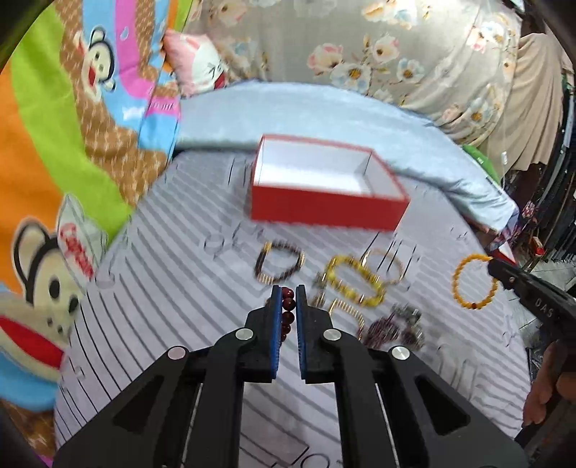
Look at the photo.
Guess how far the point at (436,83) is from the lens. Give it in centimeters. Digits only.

81.8

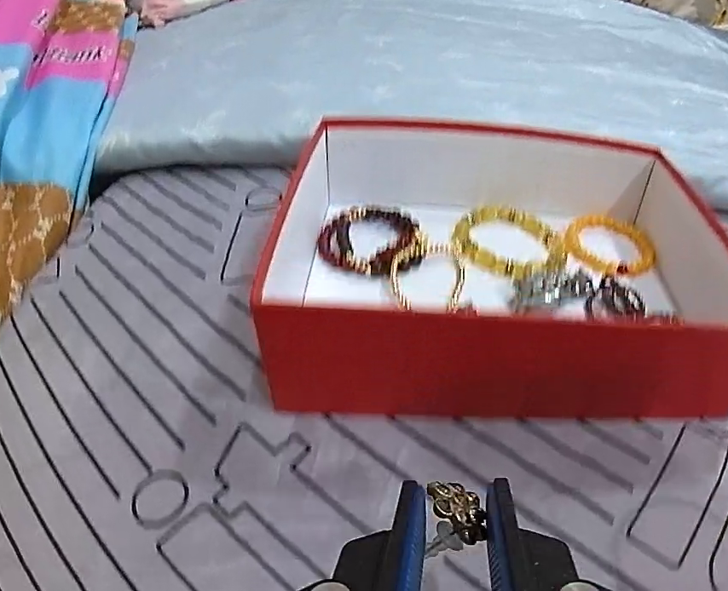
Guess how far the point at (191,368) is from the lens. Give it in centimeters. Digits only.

25.1

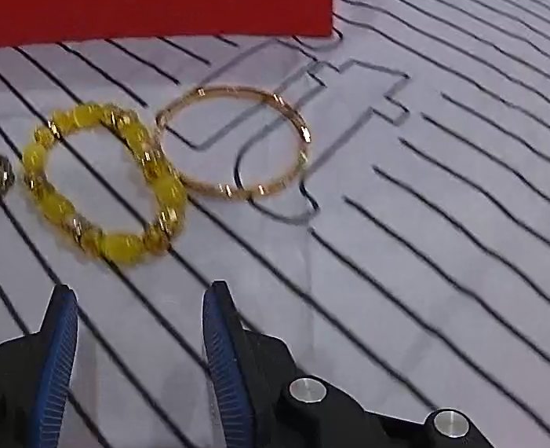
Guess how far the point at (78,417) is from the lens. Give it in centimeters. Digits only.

12.8

